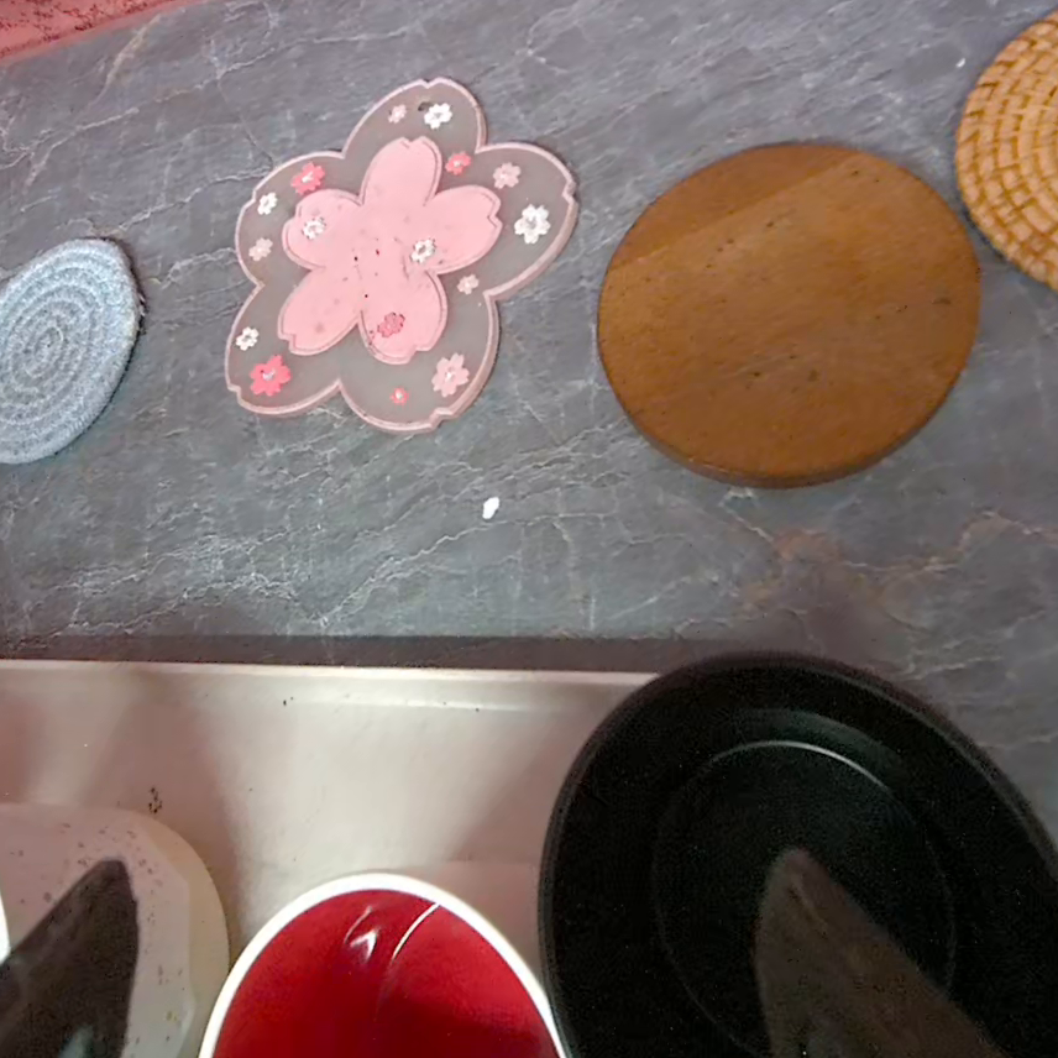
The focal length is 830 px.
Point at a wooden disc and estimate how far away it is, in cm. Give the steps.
Position in the image: (792, 282)
Edges: (789, 145), (789, 485)
Span in pixels = 485 - 145 = 340 px
Actual span ≈ 11.0 cm
Distance from the camera = focal length · actual span / span in pixels = 830 · 11.0 / 340 = 26.9 cm
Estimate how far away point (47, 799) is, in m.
0.31
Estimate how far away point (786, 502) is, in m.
0.25
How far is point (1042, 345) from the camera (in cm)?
23.6
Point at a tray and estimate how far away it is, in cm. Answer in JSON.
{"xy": [315, 771], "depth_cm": 27.0}
